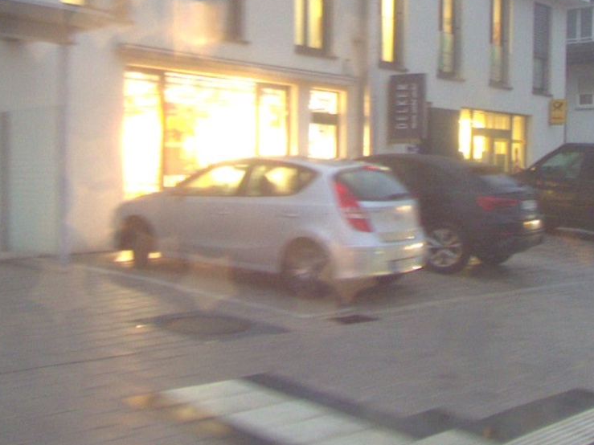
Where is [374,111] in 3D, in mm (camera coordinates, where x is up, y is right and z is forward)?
(2121, 1497, 15824)

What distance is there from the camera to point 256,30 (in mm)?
13894

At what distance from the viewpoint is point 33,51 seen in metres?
10.7

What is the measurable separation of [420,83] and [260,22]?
13.6ft

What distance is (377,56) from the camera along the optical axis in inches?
656

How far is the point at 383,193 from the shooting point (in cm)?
842

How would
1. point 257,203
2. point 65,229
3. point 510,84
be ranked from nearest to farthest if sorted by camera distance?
point 257,203 → point 65,229 → point 510,84

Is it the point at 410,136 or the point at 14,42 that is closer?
the point at 14,42

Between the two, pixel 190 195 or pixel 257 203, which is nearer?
pixel 257 203

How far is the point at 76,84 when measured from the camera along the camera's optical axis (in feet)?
36.8

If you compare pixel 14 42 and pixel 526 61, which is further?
pixel 526 61

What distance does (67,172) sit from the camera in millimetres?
9393

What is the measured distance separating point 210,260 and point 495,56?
45.4 feet

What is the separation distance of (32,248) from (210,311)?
4281mm

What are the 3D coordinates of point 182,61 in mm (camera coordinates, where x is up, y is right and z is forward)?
(2507, -1845, 12695)

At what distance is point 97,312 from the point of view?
281 inches

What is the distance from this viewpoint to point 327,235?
8300mm

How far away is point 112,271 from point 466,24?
42.2 feet

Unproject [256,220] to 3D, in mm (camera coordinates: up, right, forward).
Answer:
(20, -458, 8899)

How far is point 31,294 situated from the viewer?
7836 millimetres

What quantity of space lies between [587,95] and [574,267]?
941 inches

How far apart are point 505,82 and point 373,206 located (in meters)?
14.1

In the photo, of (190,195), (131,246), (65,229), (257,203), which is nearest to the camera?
(257,203)
